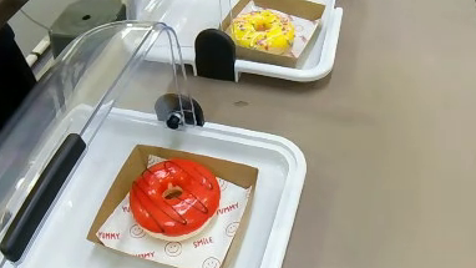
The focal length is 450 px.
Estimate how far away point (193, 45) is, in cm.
62.8
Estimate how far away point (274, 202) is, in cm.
46.4
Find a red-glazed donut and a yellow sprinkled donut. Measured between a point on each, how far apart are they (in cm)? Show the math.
Red-glazed donut: pixel (175, 197), depth ≈ 45.4 cm
Yellow sprinkled donut: pixel (267, 31), depth ≈ 61.1 cm
Gap across the image ≈ 25.5 cm
Depth gap = 61.1 − 45.4 = 15.7 cm
Distance = √(gap across the image² + depth gap²) = √(25.5² + 15.7²) = 29.9 cm
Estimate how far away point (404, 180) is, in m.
0.48
